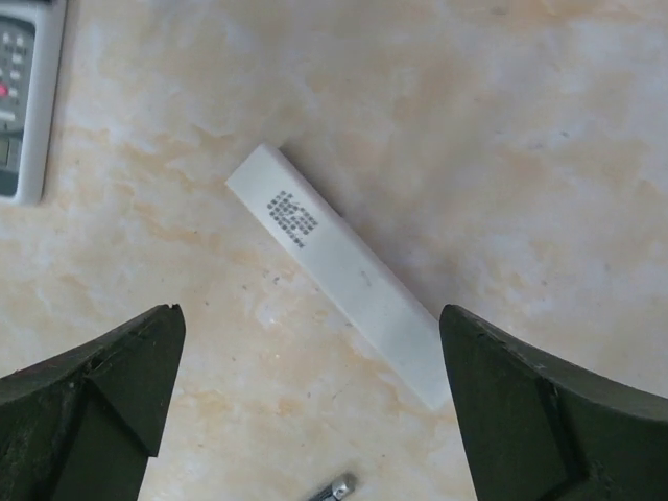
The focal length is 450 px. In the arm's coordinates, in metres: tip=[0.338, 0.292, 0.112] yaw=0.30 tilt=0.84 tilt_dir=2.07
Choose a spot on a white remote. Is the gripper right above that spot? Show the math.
White remote: at (16, 30)
Going straight down, the gripper lands at: (340, 289)
Offset right in the picture ≈ -0.188 m
Offset up in the picture ≈ 0.139 m
Picture right, in the arm's axes = (cos(yaw), sin(yaw)) = (cos(0.30), sin(0.30)) = (0.955, 0.296)
Picture up, in the arm's axes = (-sin(yaw), cos(yaw)) = (-0.296, 0.955)
Move = offset right × picture right + offset up × picture up = -0.188 × (0.955, 0.296) + 0.139 × (-0.296, 0.955) = (-0.221, 0.077) m
Target = tip + move = (0.338, 0.292) + (-0.221, 0.077) = (0.117, 0.369) m
Distance to move = √((-0.221)² + 0.077²) = 0.234 m
Lined up (within 0.02 m)? 0.234 ≥ 0.02, so no
